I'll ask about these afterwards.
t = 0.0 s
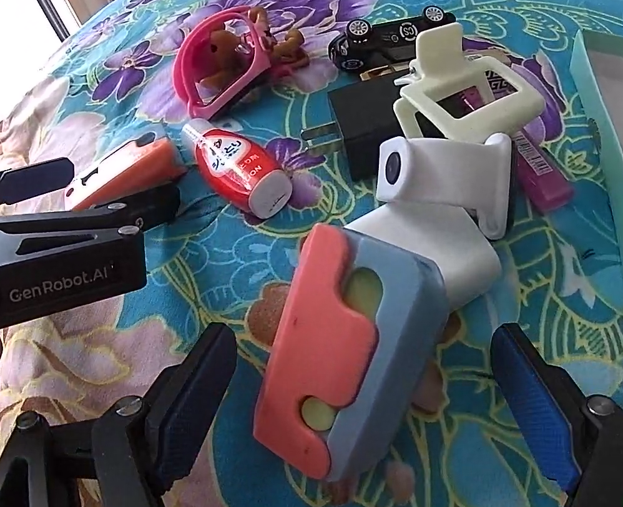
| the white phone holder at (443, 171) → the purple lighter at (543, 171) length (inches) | 2.7 |
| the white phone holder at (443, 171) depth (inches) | 3.9 |
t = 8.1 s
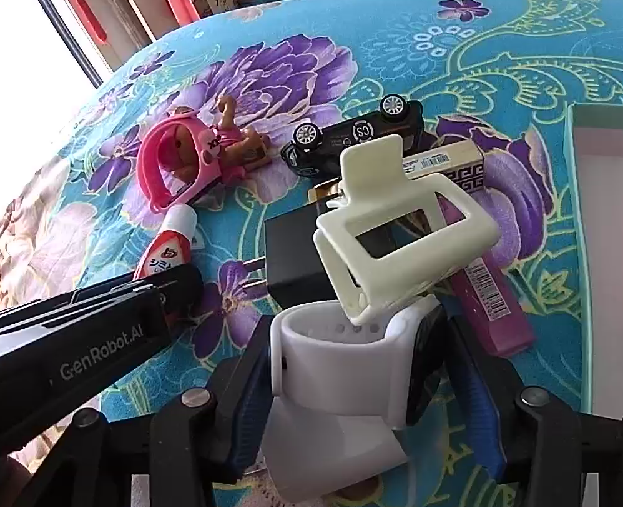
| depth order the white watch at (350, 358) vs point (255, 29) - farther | point (255, 29) |
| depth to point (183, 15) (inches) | 45.4 |
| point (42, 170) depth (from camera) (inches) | 13.1 |
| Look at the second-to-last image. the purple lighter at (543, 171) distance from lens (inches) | 5.3 |
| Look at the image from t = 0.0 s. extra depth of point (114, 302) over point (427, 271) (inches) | 3.0 |
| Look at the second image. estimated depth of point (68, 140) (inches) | 14.1 |
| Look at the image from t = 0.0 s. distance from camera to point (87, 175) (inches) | 7.1 |
